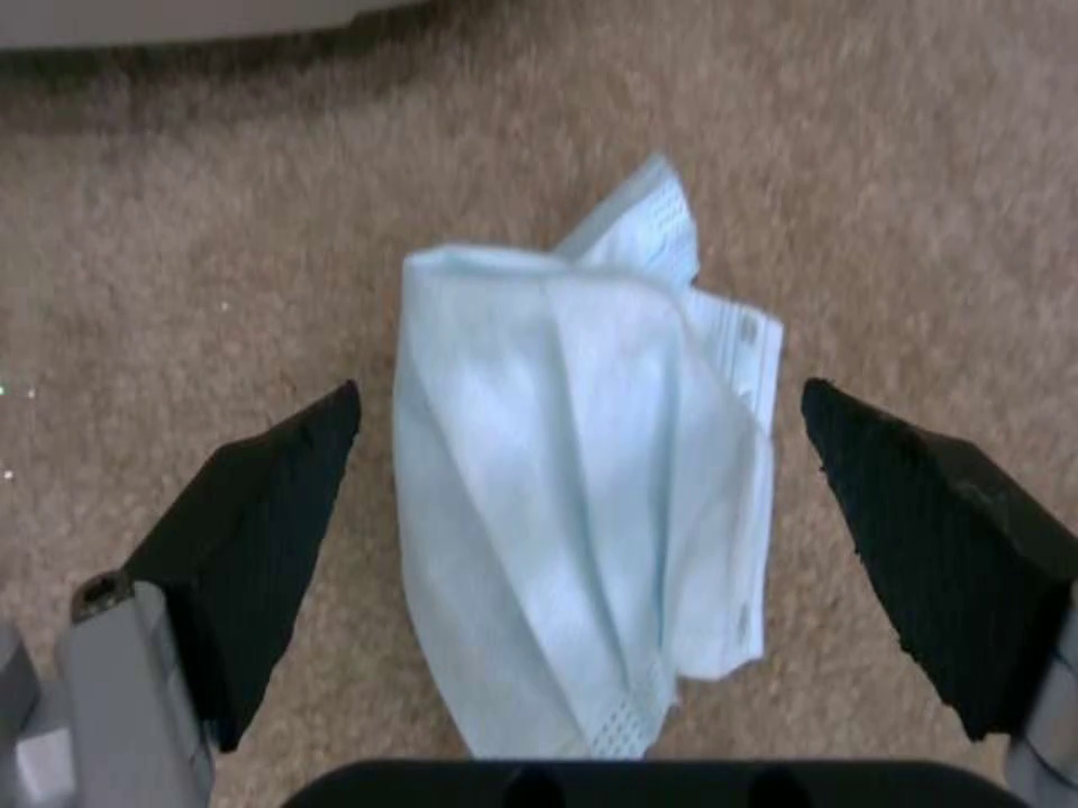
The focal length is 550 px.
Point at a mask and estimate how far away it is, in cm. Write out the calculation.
Location: (584, 483)
Endpoints: (393, 457), (773, 457)
Size in the image = 773 − 393 = 380 px
True size ≈ 8.7 cm
Depth = focal length × true size ÷ size in the image = 550 × 8.7 ÷ 380 = 12.6 cm
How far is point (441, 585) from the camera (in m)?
0.11
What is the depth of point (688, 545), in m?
0.12
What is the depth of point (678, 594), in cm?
11.6
